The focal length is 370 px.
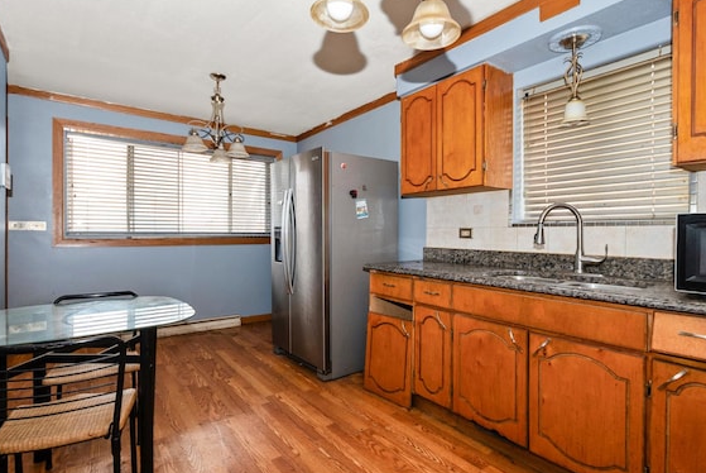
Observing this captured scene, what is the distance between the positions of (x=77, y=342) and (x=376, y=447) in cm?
152

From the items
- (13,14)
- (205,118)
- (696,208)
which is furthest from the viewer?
(205,118)

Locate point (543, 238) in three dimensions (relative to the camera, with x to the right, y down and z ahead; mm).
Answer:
(1118, 9, 2180)

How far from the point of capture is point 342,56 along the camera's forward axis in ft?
8.98

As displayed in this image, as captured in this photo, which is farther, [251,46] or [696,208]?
[251,46]

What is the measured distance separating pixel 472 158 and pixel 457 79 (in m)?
0.56

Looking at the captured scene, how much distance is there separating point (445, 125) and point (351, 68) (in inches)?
37.2

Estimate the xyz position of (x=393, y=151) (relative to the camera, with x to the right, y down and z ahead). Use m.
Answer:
(0.39, -0.82, 3.54)

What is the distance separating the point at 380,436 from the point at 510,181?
182 cm

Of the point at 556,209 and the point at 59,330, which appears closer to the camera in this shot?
the point at 59,330

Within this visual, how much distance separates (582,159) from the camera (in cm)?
228

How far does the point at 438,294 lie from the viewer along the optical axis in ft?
7.29

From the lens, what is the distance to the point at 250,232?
468cm

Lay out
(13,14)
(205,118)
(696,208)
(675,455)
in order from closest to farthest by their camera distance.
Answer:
(675,455), (696,208), (13,14), (205,118)

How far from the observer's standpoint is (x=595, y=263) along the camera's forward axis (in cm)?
210

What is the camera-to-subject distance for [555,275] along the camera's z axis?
2154 mm

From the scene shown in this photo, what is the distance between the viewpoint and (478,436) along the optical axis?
209 centimetres

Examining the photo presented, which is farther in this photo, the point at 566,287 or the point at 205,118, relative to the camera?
the point at 205,118

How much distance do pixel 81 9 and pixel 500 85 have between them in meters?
2.60

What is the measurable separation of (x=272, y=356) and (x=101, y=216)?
2.21m

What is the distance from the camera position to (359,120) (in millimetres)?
3948

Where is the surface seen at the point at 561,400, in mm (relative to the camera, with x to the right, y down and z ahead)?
(930, 729, 1670)

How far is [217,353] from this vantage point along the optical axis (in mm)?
3536
